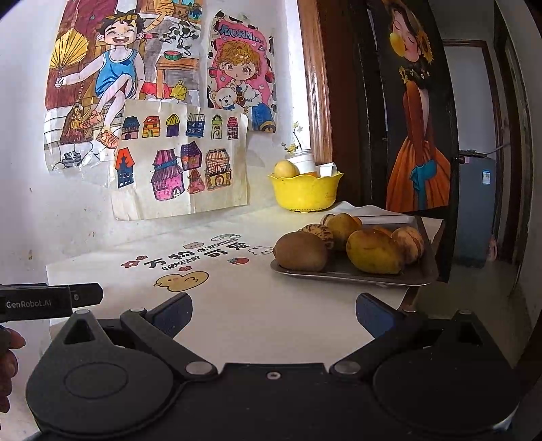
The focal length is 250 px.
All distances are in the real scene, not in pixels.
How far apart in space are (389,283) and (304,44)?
2.630 feet

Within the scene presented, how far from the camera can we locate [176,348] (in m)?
0.063

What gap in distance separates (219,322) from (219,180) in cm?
45.7

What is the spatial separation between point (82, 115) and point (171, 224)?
0.314 meters

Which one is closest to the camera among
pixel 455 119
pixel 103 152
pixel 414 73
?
pixel 103 152

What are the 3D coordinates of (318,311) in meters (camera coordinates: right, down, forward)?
(0.041, 0.072, 0.225)

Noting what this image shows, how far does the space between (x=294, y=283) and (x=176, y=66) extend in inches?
21.35

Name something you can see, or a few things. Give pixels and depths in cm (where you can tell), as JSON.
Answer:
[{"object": "round yellow fruit", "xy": [285, 169], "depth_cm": 61.2}, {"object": "yellow bowl", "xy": [307, 193], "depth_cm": 62.5}, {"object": "yellow mango", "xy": [374, 251], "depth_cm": 26.3}, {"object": "flower sprig", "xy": [292, 148]}, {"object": "metal tray", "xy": [346, 273]}, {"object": "brown kiwi", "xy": [300, 251], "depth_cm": 29.3}]

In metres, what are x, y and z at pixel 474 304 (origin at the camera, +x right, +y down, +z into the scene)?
(1.187, 0.414, 1.102)

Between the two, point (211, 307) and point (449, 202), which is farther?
point (449, 202)

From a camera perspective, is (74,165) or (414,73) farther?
(414,73)

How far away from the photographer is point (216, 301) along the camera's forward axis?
25.4cm

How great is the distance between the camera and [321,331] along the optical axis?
19.7cm

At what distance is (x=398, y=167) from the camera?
958mm

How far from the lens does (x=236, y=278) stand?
0.304 metres

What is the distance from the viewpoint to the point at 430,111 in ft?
3.242

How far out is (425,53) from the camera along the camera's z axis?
0.924m

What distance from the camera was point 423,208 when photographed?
108.6 cm
